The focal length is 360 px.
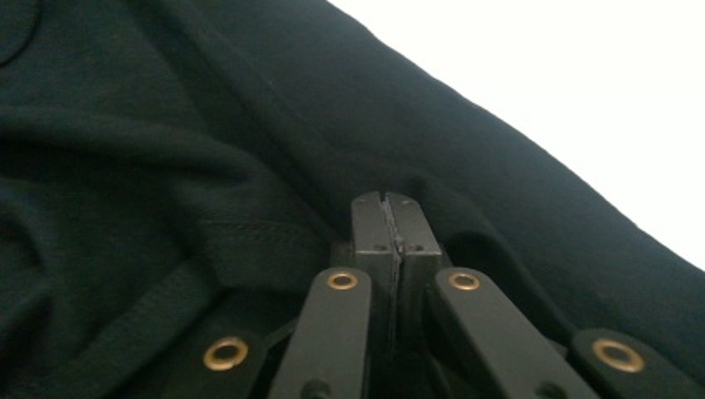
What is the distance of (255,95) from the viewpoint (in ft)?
0.432

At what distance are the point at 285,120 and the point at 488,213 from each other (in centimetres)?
7.5

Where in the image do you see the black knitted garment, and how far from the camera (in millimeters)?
(150, 167), 114 millimeters

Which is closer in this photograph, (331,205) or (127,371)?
(127,371)

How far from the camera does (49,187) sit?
11.0 centimetres

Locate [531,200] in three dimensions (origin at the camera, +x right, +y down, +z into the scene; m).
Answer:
(0.058, 0.000, 0.117)

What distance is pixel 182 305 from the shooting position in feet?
0.302

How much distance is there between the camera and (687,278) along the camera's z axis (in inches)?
4.16

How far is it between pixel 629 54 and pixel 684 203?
8.6cm

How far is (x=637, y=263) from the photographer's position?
0.353ft

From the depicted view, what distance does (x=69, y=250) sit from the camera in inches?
3.79

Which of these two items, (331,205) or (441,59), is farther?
(441,59)

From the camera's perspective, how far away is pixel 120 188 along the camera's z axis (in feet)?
0.370

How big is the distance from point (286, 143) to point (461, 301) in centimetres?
8.2

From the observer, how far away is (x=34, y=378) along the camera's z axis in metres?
0.084

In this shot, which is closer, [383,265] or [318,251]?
[383,265]

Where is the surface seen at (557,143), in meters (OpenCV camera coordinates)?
(0.088, -0.024, 0.153)

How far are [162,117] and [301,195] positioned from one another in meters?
0.058
